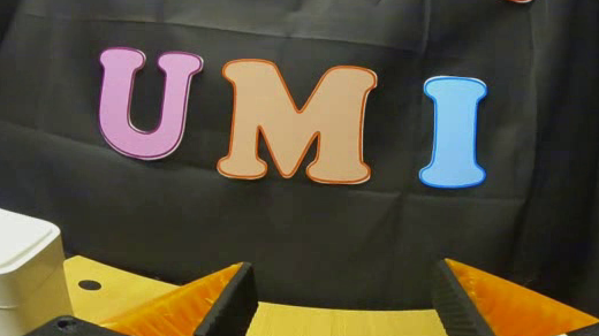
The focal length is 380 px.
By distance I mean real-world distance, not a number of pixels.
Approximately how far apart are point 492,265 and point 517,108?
0.452 meters

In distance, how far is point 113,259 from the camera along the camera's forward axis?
0.910 meters

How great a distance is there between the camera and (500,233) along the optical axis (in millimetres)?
785

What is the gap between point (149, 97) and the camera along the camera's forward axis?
2.829 feet

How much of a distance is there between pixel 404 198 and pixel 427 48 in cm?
40.5

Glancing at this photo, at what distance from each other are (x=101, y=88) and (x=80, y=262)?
0.548 meters

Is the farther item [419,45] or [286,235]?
[286,235]

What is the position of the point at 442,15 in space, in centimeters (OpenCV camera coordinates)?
(34.3, -40.7, 75.2)

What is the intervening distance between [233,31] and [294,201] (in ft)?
1.610

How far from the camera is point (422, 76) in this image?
78.5 cm

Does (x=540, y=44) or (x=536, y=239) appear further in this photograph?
(x=536, y=239)

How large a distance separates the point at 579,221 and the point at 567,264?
132mm

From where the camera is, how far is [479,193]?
787 millimetres

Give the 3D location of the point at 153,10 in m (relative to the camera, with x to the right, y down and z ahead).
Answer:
(-0.409, -0.451, 0.844)

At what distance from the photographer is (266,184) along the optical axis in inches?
33.75

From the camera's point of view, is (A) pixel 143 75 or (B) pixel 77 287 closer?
(B) pixel 77 287

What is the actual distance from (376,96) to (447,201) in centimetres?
33.0

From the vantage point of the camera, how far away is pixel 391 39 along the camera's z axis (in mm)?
781

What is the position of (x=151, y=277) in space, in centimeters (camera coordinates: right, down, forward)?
(-40.3, 35.7, 90.8)

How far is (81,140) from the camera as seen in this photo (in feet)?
2.864

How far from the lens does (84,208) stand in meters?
0.893
